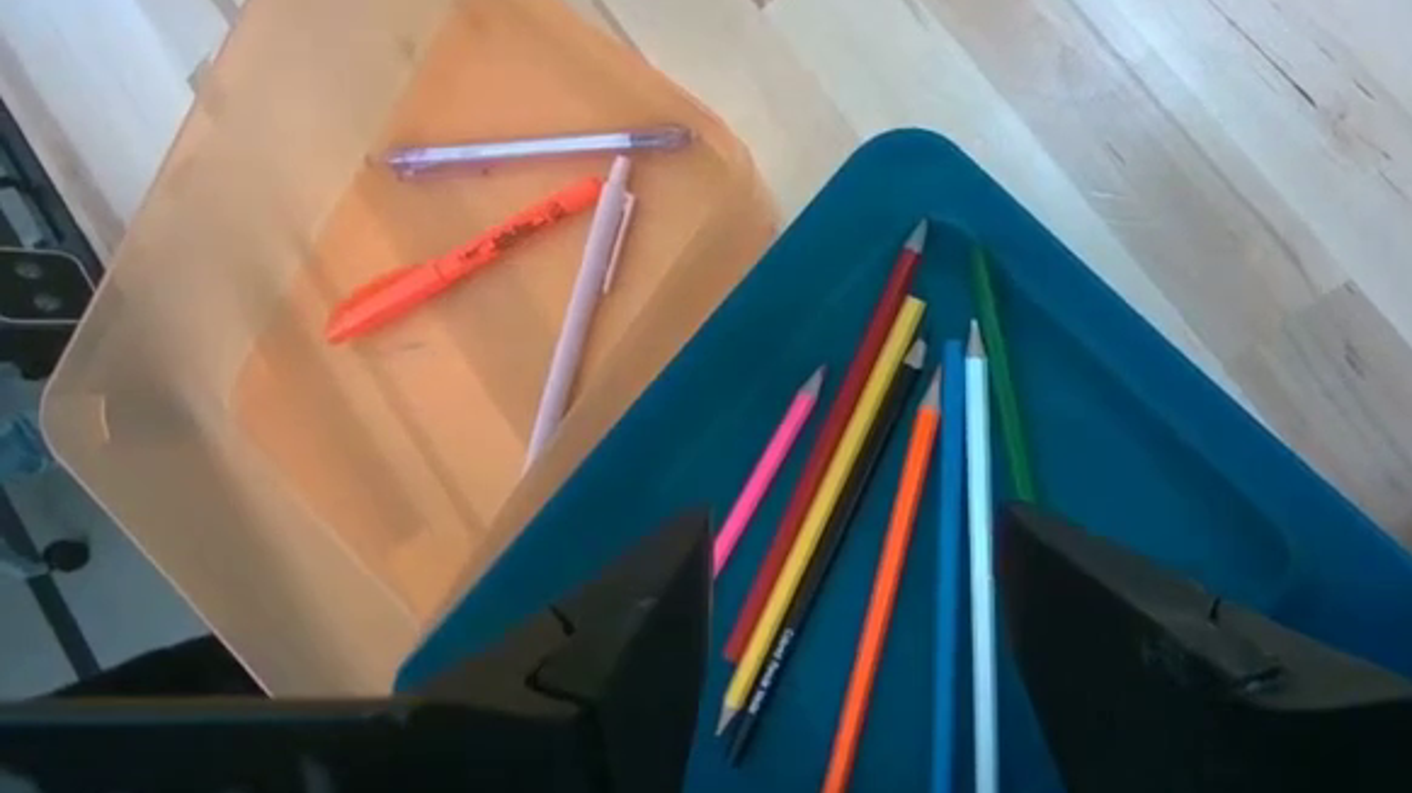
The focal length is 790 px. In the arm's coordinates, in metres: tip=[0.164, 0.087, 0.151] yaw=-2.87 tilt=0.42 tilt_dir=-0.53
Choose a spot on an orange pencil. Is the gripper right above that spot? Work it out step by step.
Orange pencil: pixel (925, 430)
Going straight down, the gripper lands at: (951, 422)
Error right in the picture ≈ -0.008 m
Error up in the picture ≈ -0.003 m
Picture right, in the arm's axes = (cos(yaw), sin(yaw)) = (cos(-2.87), sin(-2.87)) = (-0.963, -0.268)
Picture up, in the arm's axes = (-sin(yaw), cos(yaw)) = (0.268, -0.963)
Move = error right × picture right + error up × picture up = -0.008 × (-0.963, -0.268) + (-0.003) × (0.268, -0.963) = (0.007, 0.005) m
New position = tip + move = (0.164, 0.087) + (0.007, 0.005) = (0.171, 0.092) m
Length of the move = √(0.007² + 0.005²) = 0.009 m
Lined up (within 0.02 m)? 0.009 < 0.02, so yes
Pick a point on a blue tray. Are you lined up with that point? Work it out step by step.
Blue tray: pixel (1160, 466)
Going straight down, the gripper lands at: (951, 422)
Error right in the picture ≈ 0.066 m
Error up in the picture ≈ -0.013 m
Picture right, in the arm's axes = (cos(yaw), sin(yaw)) = (cos(-2.87), sin(-2.87)) = (-0.963, -0.268)
Picture up, in the arm's axes = (-sin(yaw), cos(yaw)) = (0.268, -0.963)
Move = error right × picture right + error up × picture up = 0.066 × (-0.963, -0.268) + (-0.013) × (0.268, -0.963) = (-0.067, -0.005) m
New position = tip + move = (0.164, 0.087) + (-0.067, -0.005) = (0.097, 0.082) m
Length of the move = √((-0.067)² + (-0.005)²) = 0.067 m
Lined up (within 0.02 m)? 0.067 ≥ 0.02, so no
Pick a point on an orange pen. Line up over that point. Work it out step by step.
Orange pen: pixel (396, 292)
Going straight down, the gripper lands at: (951, 422)
Error right in the picture ≈ -0.225 m
Error up in the picture ≈ 0.046 m
Picture right, in the arm's axes = (cos(yaw), sin(yaw)) = (cos(-2.87), sin(-2.87)) = (-0.963, -0.268)
Picture up, in the arm's axes = (-sin(yaw), cos(yaw)) = (0.268, -0.963)
Move = error right × picture right + error up × picture up = -0.225 × (-0.963, -0.268) + 0.046 × (0.268, -0.963) = (0.229, 0.016) m
New position = tip + move = (0.164, 0.087) + (0.229, 0.016) = (0.393, 0.103) m
Length of the move = √(0.229² + 0.016²) = 0.230 m
Lined up to begin with (within 0.02 m)? 0.230 ≥ 0.02, so no
